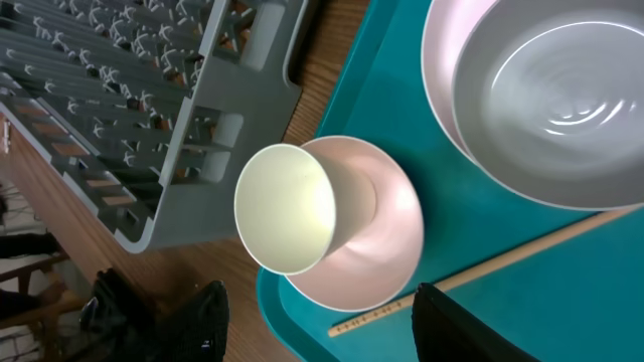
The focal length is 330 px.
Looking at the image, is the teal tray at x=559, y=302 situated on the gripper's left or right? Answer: Looks like right.
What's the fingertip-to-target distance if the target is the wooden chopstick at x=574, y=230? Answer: I'd put it at 17.9 cm.
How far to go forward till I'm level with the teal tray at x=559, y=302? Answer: Roughly 8.0 cm.
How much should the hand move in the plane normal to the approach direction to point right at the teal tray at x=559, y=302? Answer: You'd move 14.8 cm to the right and 8.1 cm down.
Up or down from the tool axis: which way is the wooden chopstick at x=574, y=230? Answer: It's down.
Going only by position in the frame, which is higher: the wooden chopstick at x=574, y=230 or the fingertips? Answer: The wooden chopstick at x=574, y=230 is higher in the frame.
